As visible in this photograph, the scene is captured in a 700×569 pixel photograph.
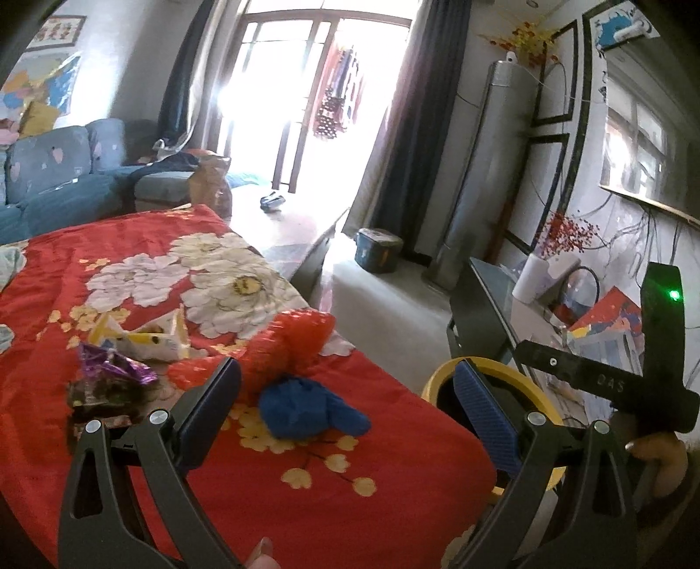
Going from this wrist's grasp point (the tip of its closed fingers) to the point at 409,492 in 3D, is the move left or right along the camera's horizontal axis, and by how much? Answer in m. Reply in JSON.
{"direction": "right", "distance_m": 0.044}

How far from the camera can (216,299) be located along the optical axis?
0.290 m

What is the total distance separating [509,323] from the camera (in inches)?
28.75

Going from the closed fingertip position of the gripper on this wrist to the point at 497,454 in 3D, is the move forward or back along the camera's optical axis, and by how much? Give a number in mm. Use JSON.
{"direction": "back", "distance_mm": 67}

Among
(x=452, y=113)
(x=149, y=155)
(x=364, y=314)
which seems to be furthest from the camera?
(x=149, y=155)

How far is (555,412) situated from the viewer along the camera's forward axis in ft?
1.014

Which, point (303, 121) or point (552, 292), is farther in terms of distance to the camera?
point (303, 121)

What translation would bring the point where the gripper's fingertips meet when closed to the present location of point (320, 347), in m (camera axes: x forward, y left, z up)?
(0.098, 0.025, -0.018)

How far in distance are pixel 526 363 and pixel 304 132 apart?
8.033 ft

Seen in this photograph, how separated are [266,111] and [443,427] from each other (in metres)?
2.708

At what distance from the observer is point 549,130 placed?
44.10 inches

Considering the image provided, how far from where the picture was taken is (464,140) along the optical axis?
1.599 meters

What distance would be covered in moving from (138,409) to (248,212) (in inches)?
42.26

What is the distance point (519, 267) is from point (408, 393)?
1.234m

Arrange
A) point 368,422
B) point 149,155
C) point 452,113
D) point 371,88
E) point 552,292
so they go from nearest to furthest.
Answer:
point 368,422
point 552,292
point 452,113
point 149,155
point 371,88

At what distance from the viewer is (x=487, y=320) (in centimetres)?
87.9

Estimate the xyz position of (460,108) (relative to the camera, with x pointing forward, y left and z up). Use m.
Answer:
(1.513, -0.810, 1.299)

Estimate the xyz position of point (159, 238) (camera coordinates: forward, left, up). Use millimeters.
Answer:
(392, 342, 88)

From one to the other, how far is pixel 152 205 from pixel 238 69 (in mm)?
1633

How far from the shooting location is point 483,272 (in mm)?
1102

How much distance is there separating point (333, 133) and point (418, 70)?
131.9 centimetres

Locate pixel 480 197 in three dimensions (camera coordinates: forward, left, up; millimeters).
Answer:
(1508, -840, 573)

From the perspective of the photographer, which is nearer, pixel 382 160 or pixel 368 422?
pixel 368 422

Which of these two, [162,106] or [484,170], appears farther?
[162,106]

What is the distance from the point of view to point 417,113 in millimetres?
1551

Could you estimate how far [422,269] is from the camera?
2070 millimetres

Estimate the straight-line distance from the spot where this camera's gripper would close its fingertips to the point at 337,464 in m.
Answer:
0.099
